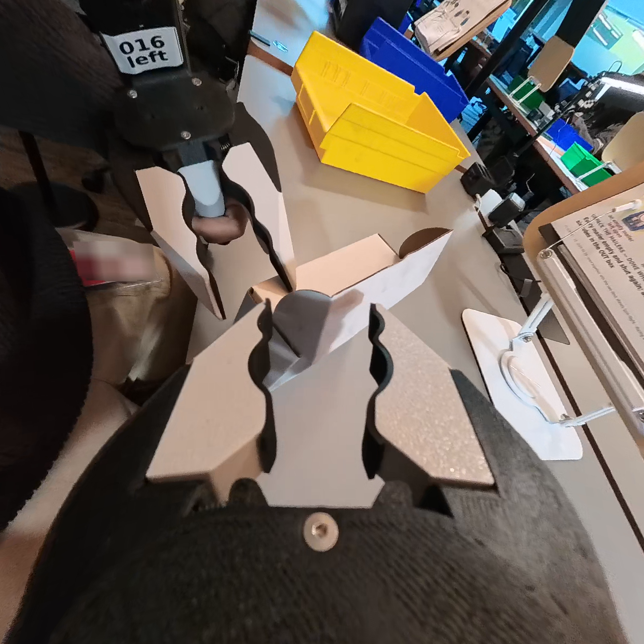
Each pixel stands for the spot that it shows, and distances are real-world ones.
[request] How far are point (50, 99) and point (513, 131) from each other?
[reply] 280.0 cm
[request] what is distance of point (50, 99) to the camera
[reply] 22.5 cm
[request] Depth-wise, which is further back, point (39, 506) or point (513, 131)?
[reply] point (513, 131)
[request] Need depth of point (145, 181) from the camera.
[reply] 17.9 cm
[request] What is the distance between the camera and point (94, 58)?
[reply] 22.3 cm
